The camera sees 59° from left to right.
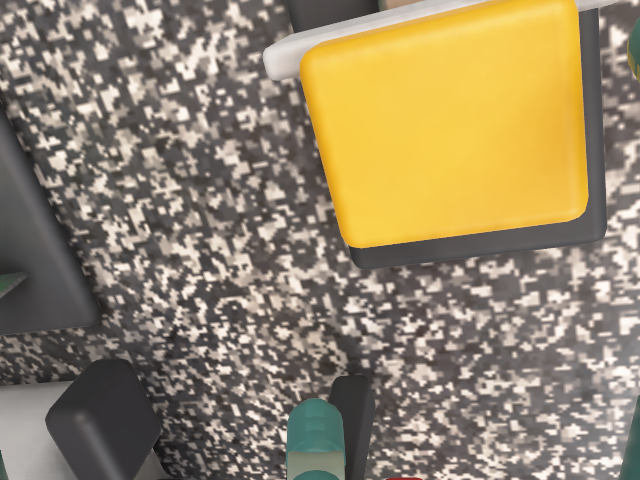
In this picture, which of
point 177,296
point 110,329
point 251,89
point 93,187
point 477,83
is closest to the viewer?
point 477,83

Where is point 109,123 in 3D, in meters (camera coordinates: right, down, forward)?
(-0.100, -0.055, 0.266)

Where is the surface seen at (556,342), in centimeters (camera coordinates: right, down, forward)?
(11.4, 5.0, 27.1)

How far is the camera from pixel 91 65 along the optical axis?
254mm

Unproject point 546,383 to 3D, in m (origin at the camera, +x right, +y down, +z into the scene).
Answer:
(0.114, 0.073, 0.283)

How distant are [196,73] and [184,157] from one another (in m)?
0.04

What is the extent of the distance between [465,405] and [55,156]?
24.8 cm

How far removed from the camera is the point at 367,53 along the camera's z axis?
14.1 cm

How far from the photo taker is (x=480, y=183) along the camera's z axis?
150 mm

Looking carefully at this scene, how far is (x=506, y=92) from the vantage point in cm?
13.8

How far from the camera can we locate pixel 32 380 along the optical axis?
0.36 meters

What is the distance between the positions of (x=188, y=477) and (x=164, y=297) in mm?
145

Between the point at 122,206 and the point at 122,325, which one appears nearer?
the point at 122,206

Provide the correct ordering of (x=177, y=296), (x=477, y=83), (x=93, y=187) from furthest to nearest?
1. (x=177, y=296)
2. (x=93, y=187)
3. (x=477, y=83)

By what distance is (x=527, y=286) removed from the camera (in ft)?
0.85

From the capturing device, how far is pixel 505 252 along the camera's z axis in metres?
0.24

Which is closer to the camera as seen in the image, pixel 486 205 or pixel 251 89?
pixel 486 205

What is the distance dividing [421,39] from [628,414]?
0.24 m

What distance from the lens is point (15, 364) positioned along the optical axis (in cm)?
35.9

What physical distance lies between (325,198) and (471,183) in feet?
0.38

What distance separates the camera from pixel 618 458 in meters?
0.30

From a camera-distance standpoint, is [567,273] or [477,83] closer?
[477,83]

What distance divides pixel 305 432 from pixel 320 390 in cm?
14.8
